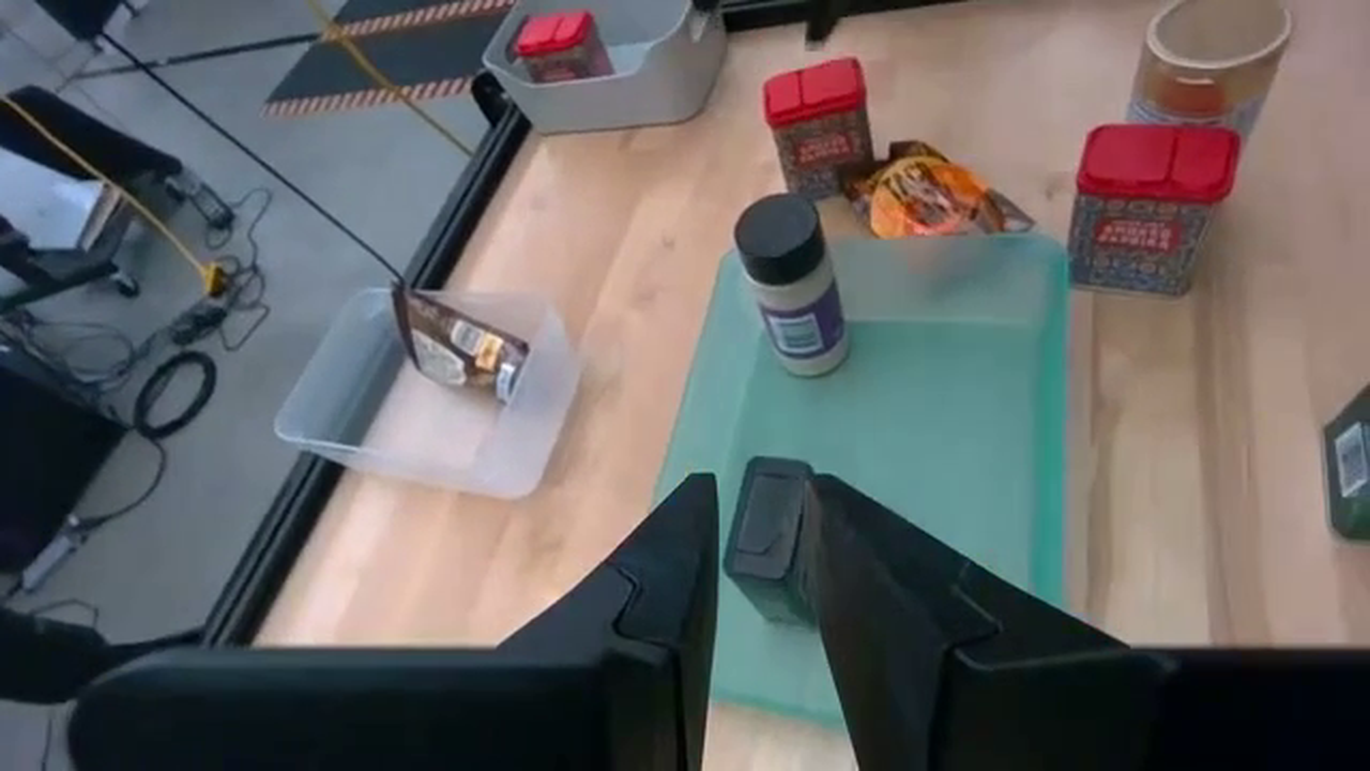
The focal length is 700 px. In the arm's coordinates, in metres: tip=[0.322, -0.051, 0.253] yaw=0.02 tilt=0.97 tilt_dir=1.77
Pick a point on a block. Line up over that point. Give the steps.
Block: at (773, 534)
Going straight down, the gripper lands at: (863, 745)
Error right in the image ~ -0.023 m
Error up in the image ~ 0.072 m
Image right, in the arm's axes = (cos(yaw), sin(yaw)) = (cos(0.02), sin(0.02)) = (1.000, 0.020)
Image up, in the arm's axes = (-sin(yaw), cos(yaw)) = (-0.020, 1.000)
Move = error right * image right + error up * image up = -0.023 * (1.000, 0.020) + 0.072 * (-0.020, 1.000) = (-0.024, 0.072) m
New position = tip + move = (0.322, -0.051) + (-0.024, 0.072) = (0.298, 0.021) m
Distance to move = sqrt((-0.024)**2 + 0.072**2) = 0.076 m
Lined up before moving (within 0.02 m)? 0.076 >= 0.02, so no
